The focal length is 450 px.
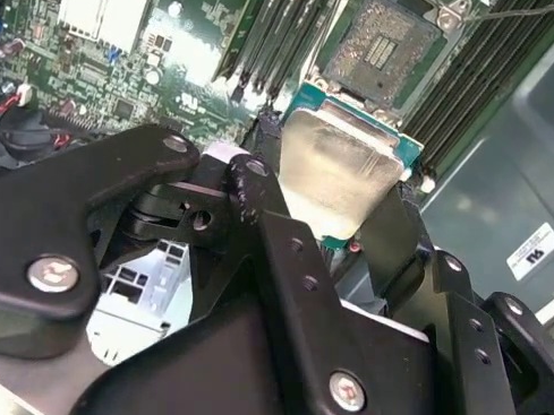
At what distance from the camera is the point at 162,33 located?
0.906ft

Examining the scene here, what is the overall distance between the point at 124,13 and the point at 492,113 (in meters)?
0.24

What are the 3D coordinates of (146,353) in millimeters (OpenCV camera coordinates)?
(-18, 20, 63)

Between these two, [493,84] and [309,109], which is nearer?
[309,109]

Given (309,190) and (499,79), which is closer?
(309,190)

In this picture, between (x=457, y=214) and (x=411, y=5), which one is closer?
(x=411, y=5)

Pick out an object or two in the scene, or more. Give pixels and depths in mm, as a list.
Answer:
- cpu (339, 170): 145 mm

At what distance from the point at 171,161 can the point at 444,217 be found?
249mm

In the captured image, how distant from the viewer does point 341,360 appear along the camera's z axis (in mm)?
66

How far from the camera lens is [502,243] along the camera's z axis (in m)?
0.24

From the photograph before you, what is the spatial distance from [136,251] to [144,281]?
240 mm

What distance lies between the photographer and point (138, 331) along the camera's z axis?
317 millimetres

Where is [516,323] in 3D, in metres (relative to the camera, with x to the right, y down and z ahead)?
(0.056, 0.027, 0.103)

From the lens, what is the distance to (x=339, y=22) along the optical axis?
26.3 centimetres

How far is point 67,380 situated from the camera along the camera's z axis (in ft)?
0.20

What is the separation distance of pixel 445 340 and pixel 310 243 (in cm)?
3.2

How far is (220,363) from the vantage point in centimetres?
6.5

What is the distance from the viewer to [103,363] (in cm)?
6.4
